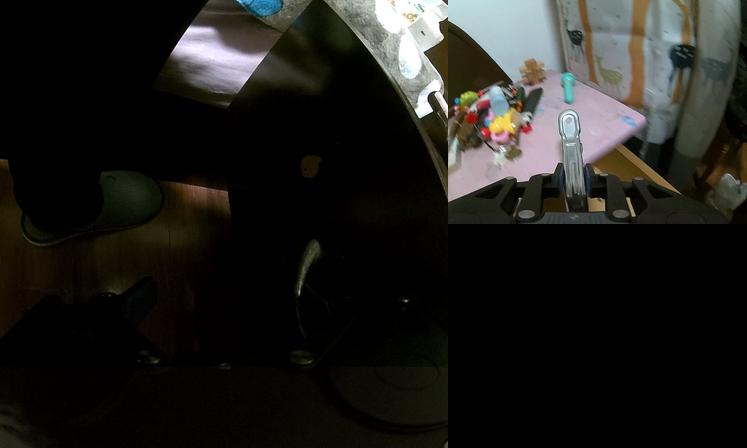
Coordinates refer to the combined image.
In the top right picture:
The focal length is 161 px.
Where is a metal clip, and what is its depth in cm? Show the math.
Location: (572, 148)
Endpoints: (562, 162), (582, 160)
Apparent size = sqrt((582 - 562)**2 + (162 - 160)**2) = 20 px
True size ~ 1.7 cm
Distance from the camera = focal length * true size / apparent size = 161 * 1.7 / 20 = 13.7 cm
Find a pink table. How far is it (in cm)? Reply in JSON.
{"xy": [554, 140], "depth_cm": 27.2}
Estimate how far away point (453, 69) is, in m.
0.342
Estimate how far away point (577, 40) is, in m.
0.341
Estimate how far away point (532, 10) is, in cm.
40.0
